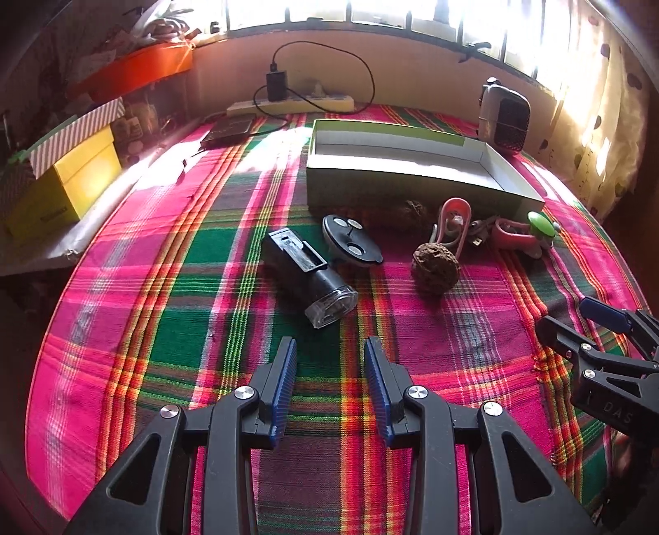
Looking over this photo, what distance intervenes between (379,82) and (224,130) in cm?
39.3

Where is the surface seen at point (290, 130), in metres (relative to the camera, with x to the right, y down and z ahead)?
(-0.059, -0.227, 0.336)

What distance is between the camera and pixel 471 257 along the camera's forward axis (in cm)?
17.5

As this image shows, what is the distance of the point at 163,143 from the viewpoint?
0.37 meters

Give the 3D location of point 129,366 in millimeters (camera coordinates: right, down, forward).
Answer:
(-123, 53, 114)

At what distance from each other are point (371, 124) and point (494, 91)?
0.26 meters

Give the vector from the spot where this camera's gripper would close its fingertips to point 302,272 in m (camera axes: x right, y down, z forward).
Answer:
(-0.014, -0.039, 0.002)

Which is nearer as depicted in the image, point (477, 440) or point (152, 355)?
point (477, 440)

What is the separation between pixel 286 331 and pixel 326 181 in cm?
11.7

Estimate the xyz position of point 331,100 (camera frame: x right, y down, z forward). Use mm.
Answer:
(5, -351, 408)

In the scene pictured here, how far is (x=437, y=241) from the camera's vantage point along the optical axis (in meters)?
0.16

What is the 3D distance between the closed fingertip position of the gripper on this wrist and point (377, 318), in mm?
32

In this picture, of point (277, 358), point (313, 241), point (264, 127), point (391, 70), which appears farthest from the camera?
point (391, 70)

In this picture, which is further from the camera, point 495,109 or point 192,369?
point 495,109

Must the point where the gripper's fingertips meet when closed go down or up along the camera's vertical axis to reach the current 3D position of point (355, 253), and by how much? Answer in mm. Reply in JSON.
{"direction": "up", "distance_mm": 50}

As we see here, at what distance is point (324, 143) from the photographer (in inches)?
11.39

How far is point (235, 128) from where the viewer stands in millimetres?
328

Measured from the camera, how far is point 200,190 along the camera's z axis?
9.04 inches

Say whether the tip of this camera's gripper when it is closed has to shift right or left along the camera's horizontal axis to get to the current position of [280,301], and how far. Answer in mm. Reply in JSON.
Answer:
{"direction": "left", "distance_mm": 29}

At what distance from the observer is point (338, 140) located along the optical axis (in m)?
0.29

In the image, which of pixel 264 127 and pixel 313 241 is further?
pixel 264 127

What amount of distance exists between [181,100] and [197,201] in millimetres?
442

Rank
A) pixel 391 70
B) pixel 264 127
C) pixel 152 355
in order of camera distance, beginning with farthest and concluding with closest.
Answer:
pixel 391 70 > pixel 264 127 > pixel 152 355

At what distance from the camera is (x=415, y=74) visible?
436 millimetres

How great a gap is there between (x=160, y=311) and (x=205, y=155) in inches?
9.78

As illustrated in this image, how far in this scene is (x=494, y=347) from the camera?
0.13 metres

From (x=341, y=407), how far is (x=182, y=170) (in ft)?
1.05
